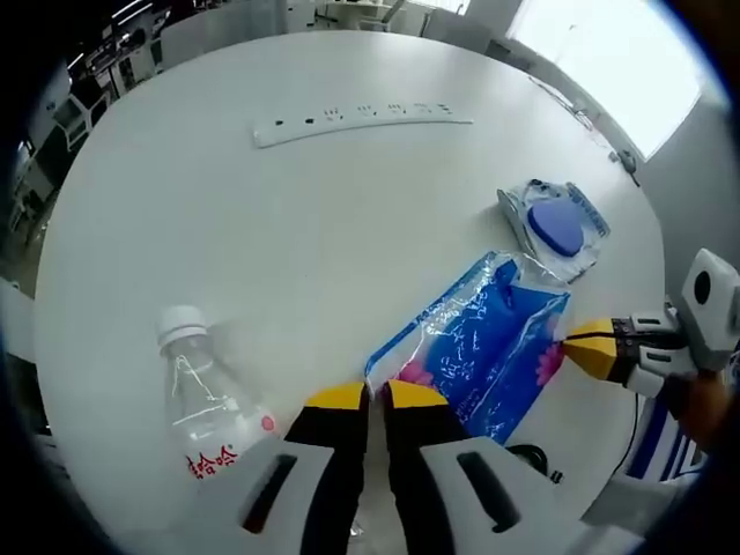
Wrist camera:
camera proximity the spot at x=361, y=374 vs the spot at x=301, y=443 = the spot at x=301, y=443
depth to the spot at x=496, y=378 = 4.7 in
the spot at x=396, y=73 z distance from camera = 12.6 in
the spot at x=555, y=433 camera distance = 5.6 in
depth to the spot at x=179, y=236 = 5.8 in
